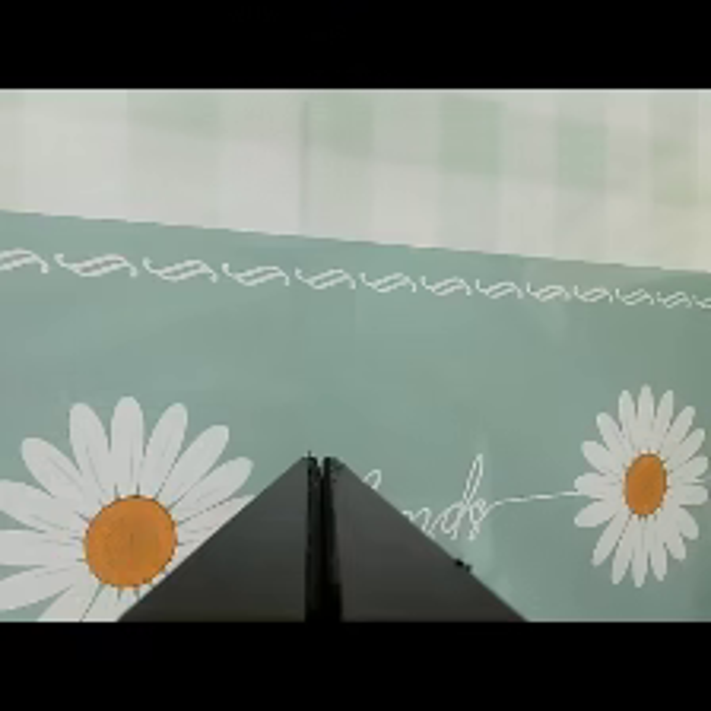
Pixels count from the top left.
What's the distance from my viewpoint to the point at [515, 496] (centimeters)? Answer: Roughly 41.2 centimeters.
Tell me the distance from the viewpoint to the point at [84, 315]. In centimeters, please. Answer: The camera is 30.1 centimeters from the point at [84, 315].
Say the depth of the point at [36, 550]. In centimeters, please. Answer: It's 29.5 centimeters away.
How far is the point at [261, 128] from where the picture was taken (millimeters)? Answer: The point at [261, 128] sits about 333 millimeters away.
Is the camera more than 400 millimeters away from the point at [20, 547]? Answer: No
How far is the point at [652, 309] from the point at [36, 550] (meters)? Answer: That's roughly 0.361 meters.
